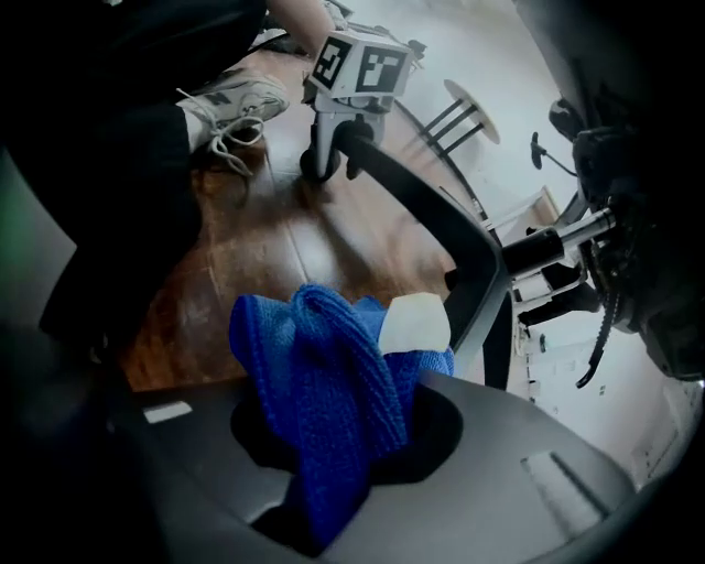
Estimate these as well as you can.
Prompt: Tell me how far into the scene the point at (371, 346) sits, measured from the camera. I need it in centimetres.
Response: ~8.2 centimetres.

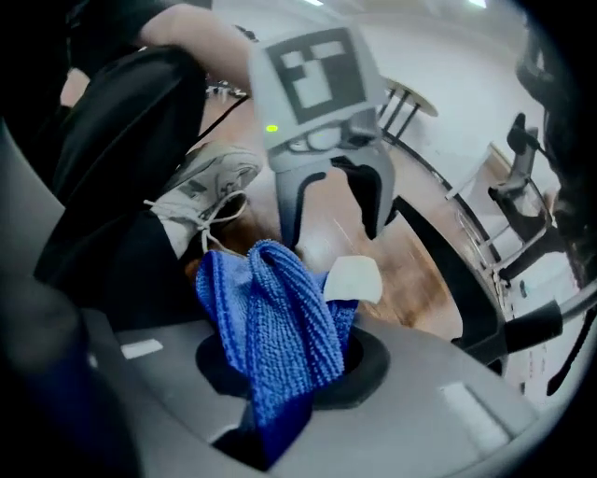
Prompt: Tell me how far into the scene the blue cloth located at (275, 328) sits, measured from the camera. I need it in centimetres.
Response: ~6.1 centimetres.

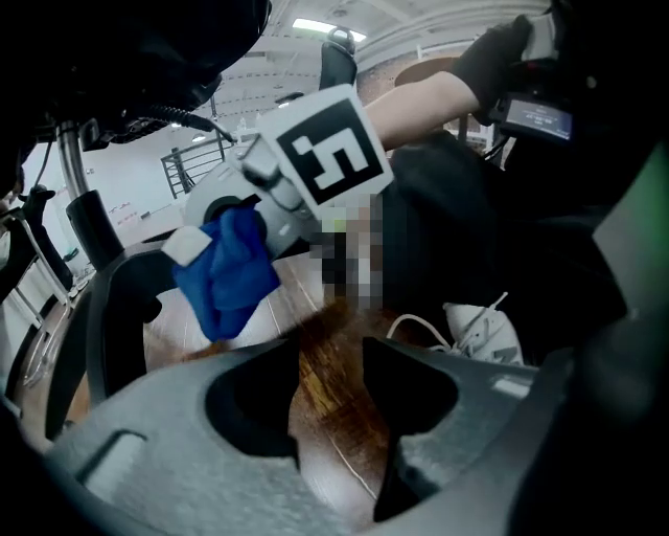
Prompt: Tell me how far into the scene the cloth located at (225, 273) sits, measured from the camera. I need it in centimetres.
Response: ~12.2 centimetres.

